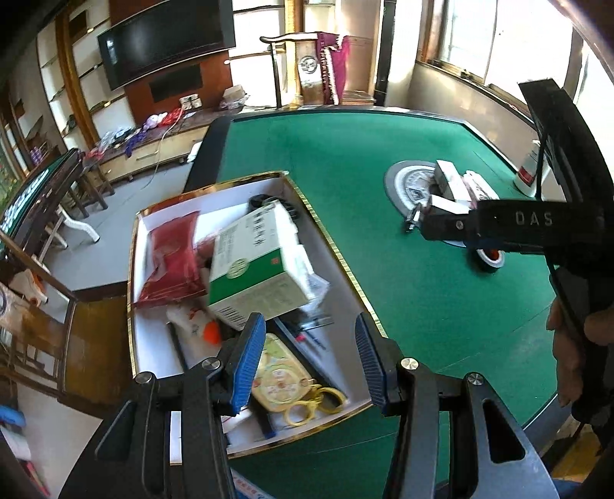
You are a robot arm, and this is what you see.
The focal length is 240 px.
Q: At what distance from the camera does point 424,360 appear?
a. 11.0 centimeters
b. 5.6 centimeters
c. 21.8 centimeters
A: c
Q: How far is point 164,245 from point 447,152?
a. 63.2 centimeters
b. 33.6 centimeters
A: a
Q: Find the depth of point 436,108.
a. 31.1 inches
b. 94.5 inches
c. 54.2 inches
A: c
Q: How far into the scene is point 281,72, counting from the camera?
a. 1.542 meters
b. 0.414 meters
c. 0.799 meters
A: a
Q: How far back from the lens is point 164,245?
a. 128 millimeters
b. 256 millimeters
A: b
